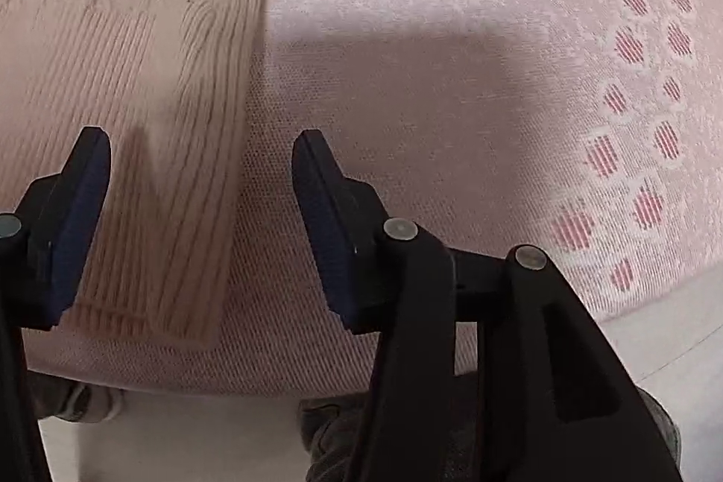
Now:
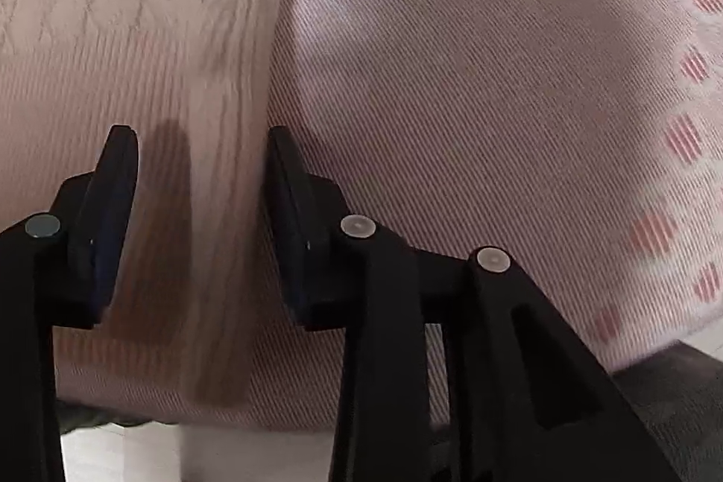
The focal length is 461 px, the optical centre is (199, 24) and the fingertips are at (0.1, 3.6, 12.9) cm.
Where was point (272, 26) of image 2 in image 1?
[250, 33]
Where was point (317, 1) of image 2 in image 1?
[292, 11]
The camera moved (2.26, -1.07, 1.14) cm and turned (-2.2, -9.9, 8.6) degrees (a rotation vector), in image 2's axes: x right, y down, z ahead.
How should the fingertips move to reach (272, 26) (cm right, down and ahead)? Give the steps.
Match in image 1: (250, 33)
Lens distortion: small
Without the rotation = (250, 33) rotated by (2.2, 9.9, -8.6) degrees = (332, 1)
Disparity in x = 332 - 272 = 60 px
Pixels from centre = 332 - 199 = 133 px
Depth = (focal length * move right - pixels from centre * move ahead) / disparity = (461 * 2.26 - 133 * 1.14) / 60 = (1041.86 - 151.62) / 60 = 890.24 / 60 = 14.8 cm
Right of the camera = (x - centre x) * depth / focal length = (272 - 199) * 14.8 / 461 = 2.3 cm
Down from the camera = (y - centre y) * depth / focal length = (26 - 24) * 14.8 / 461 = 0.1 cm
From the fingertips = (right, down, depth) - fingertips = (2.3, 0.1, 14.8) - (0.1, 3.6, 12.9) = (2.2, -3.5, 1.9) cm
Would the fingertips close on that exact spot? no
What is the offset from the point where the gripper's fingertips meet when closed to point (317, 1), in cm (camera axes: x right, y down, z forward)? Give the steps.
Match in image 1: (292, 11)
Lens distortion: small
Without the rotation = (292, 11) rotated by (2.2, 9.9, -8.6) degrees = (374, -29)
Disparity in x = 374 - 317 = 57 px
Pixels from centre = 374 - 199 = 175 px
Depth = (focal length * move right - pixels from centre * move ahead) / disparity = (461 * 2.26 - 175 * 1.14) / 57 = (1041.86 - 199.5) / 57 = 842.36 / 57 = 14.8 cm
Right of the camera = (x - centre x) * depth / focal length = (317 - 199) * 14.8 / 461 = 3.8 cm
Down from the camera = (y - centre y) * depth / focal length = (1 - 24) * 14.8 / 461 = -0.7 cm
From the fingertips = (right, down, depth) - fingertips = (3.8, -0.7, 14.8) - (0.1, 3.6, 12.9) = (3.7, -4.3, 1.9) cm
Would the fingertips close on that exact spot? no
